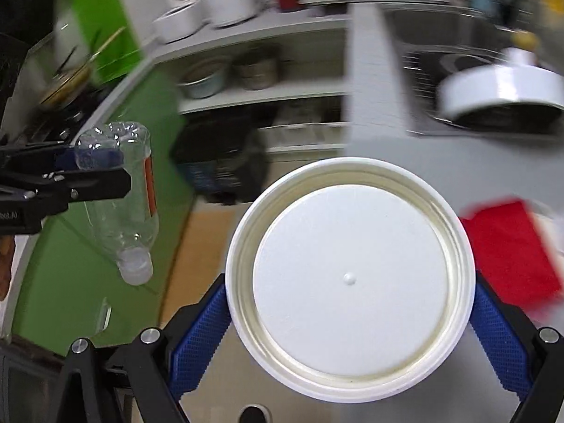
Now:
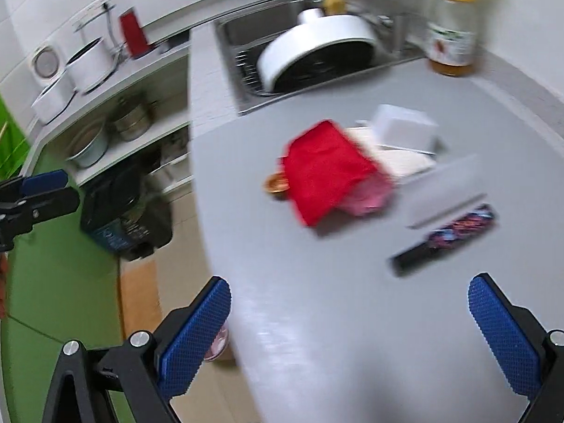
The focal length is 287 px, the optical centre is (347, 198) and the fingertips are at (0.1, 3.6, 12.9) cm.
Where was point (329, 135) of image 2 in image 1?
[520, 222]
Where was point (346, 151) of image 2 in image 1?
[537, 252]
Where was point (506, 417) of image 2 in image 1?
out of view
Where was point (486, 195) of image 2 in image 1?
out of view
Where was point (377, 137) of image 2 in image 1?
[560, 239]
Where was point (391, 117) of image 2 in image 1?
out of view
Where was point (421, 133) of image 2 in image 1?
out of view
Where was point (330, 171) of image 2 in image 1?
[521, 270]
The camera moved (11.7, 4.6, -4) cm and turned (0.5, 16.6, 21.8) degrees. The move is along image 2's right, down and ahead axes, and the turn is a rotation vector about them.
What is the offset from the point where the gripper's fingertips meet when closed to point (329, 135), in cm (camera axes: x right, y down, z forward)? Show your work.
Same point in image 1: (520, 222)
Lens distortion: too large to triangulate
Estimated depth ≈ 33.5 cm
Right of the camera = (x - centre x) * depth / focal length = (329 - 347) * 33.5 / 287 = -2.1 cm
Down from the camera = (y - centre y) * depth / focal length = (135 - 198) * 33.5 / 287 = -7.4 cm
Offset = (right, down, depth) - fingertips = (-2.1, -7.4, 33.5) - (0.1, 3.6, 12.9) = (-2.2, -11.0, 20.6) cm
Between the fingers? no
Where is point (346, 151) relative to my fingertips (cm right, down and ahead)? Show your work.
Same point in image 1: (537, 252)
Lens distortion: too large to triangulate
Estimated depth ≈ 29.9 cm
Right of the camera = (x - centre x) * depth / focal length = (346 - 347) * 29.9 / 287 = -0.1 cm
Down from the camera = (y - centre y) * depth / focal length = (151 - 198) * 29.9 / 287 = -4.9 cm
Offset = (right, down, depth) - fingertips = (-0.1, -4.9, 29.9) - (0.1, 3.6, 12.9) = (-0.2, -8.5, 17.0) cm
Between the fingers? no
